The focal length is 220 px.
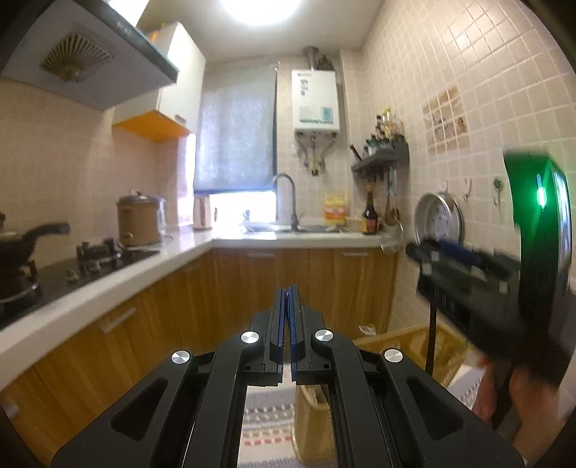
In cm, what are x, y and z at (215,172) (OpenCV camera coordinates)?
(-57.5, -51.9, 163.5)

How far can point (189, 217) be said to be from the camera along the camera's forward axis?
1.621 metres

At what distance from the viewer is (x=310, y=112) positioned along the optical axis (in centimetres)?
143.7

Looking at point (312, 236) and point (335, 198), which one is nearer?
point (312, 236)

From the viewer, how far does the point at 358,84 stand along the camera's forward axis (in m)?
1.361

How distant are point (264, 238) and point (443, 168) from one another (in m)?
0.928

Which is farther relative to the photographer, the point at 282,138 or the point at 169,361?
the point at 282,138

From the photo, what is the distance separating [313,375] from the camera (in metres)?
0.066

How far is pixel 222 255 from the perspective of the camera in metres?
1.162

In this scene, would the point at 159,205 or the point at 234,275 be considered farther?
the point at 234,275

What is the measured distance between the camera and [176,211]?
56.98 inches

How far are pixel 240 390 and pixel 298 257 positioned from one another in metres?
1.102

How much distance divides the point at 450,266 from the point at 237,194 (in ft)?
5.651

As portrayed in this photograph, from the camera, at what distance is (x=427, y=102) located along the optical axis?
2.270 feet

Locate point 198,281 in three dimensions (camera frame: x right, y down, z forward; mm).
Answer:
(-427, 205, 975)

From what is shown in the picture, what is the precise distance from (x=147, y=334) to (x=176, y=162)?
4.118 feet

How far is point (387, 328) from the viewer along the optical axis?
1226mm

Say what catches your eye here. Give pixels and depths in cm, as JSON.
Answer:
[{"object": "basket", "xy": [407, 342], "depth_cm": 21.7}]
